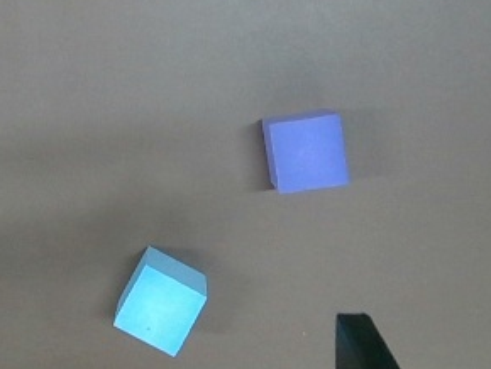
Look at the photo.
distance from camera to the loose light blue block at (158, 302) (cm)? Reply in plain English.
In camera coordinates, the loose light blue block at (158, 302) has a depth of 55.2 cm.
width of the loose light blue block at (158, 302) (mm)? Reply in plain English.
The physical width of the loose light blue block at (158, 302) comes out to 66 mm.
